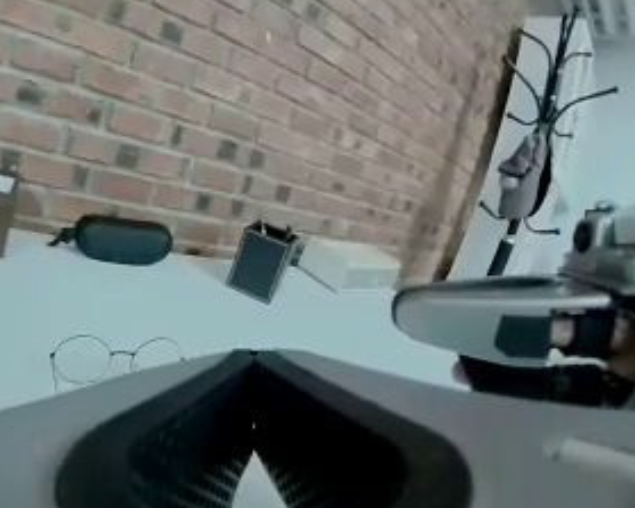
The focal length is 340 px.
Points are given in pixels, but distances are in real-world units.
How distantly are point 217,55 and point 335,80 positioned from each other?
316 millimetres

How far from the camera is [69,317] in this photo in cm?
34.4

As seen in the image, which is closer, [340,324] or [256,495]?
[256,495]

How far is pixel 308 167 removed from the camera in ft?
2.673

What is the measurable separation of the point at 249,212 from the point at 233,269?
195 millimetres

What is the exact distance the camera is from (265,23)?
579 mm

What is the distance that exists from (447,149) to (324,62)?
69.3 centimetres

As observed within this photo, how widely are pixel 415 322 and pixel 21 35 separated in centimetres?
61.2

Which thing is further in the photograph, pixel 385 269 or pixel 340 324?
pixel 385 269

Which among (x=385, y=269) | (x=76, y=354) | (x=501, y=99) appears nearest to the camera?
(x=76, y=354)

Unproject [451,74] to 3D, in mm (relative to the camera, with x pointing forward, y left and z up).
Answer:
(1078, -488, 599)

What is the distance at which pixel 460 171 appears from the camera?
4.492 feet

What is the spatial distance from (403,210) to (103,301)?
98.5cm

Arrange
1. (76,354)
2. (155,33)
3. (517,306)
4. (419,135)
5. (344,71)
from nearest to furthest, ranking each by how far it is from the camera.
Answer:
1. (517,306)
2. (76,354)
3. (155,33)
4. (344,71)
5. (419,135)

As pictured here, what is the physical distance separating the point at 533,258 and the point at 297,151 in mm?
1161

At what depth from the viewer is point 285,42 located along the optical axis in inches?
24.69

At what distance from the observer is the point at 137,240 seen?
1.671 feet

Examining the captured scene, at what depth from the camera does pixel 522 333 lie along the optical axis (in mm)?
153

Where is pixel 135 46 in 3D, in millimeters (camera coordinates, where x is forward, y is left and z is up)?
(446, 295, 338)

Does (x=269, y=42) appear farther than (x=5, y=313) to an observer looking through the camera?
Yes

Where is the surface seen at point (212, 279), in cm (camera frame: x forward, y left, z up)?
(61.8, 19.0, -5.0)

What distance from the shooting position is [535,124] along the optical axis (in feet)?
3.293

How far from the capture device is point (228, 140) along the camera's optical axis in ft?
2.110
